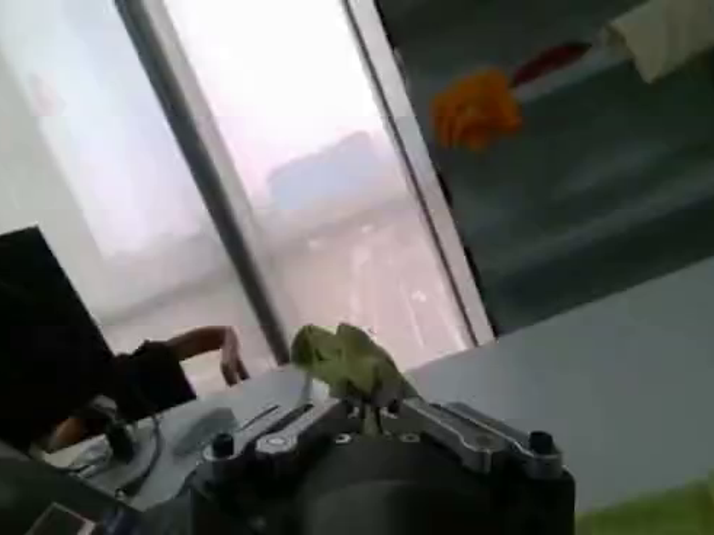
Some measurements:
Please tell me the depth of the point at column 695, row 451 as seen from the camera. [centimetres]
35.2 cm
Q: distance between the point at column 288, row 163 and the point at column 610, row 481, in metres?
1.539 m
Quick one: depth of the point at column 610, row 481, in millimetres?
355 mm
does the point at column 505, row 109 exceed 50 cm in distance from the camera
yes
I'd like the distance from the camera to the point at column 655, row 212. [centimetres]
112.9 cm
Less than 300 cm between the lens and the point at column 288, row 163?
yes
